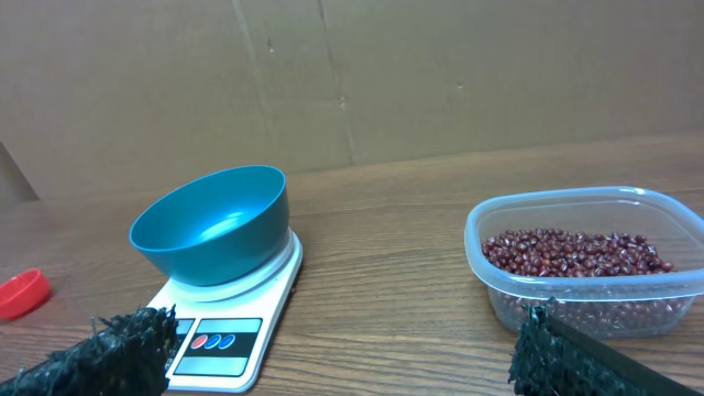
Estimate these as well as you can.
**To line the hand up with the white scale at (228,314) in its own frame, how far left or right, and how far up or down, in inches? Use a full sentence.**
To center the white scale at (228,314) on the tool axis, the gripper moves 5 in left and 7 in down.

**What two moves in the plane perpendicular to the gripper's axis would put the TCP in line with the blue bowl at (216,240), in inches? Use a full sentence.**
In the end effector's frame, pointing the fingers straight at the blue bowl at (216,240) calls for a shift of 5 in left and 4 in down.

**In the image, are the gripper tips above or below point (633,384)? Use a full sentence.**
The gripper tips appear above point (633,384) in the image.

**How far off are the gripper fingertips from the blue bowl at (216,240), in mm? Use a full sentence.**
Right now, the blue bowl at (216,240) is 245 mm from the gripper tips.

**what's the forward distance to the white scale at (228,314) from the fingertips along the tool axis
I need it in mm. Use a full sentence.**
The white scale at (228,314) lies ahead of the gripper tips, along the gripper axis, by 189 mm.

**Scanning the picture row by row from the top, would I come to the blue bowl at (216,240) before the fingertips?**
Yes.

